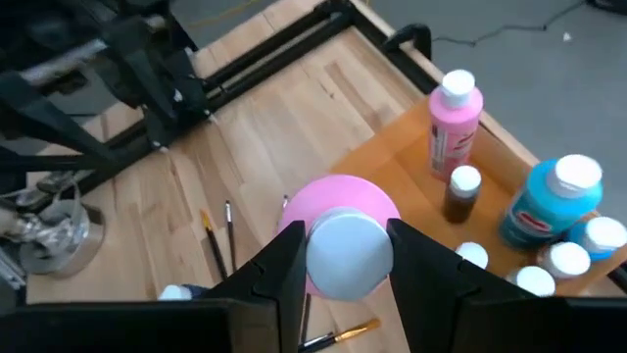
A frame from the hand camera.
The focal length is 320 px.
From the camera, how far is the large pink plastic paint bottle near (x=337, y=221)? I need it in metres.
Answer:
0.093 metres
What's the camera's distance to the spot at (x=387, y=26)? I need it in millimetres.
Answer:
546 millimetres
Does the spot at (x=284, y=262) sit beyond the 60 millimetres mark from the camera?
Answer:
yes
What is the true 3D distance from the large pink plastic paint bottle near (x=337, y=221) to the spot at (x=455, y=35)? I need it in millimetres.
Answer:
1751 millimetres
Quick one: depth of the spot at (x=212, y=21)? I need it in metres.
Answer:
2.048 metres
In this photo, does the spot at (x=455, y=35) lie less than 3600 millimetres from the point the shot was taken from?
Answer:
yes
